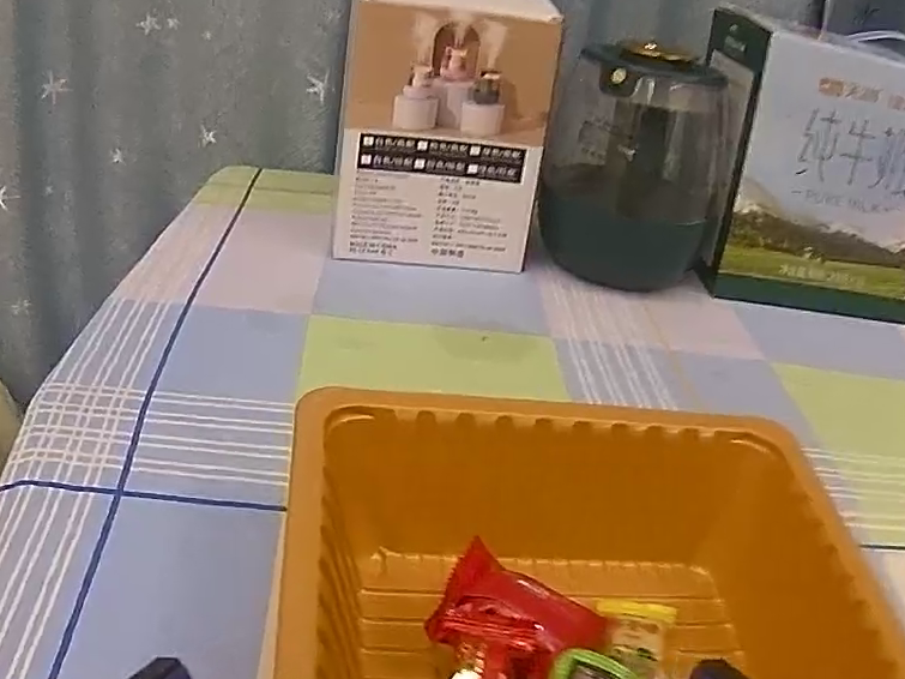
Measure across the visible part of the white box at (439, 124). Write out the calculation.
Physical size ≈ 13.5 cm
Opposite edges: (341, 113), (544, 137)
Apparent size = √((544 − 341)² + (137 − 113)²) = 204 px
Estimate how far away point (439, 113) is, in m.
0.555
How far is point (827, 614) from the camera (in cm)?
31.5
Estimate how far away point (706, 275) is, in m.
0.645
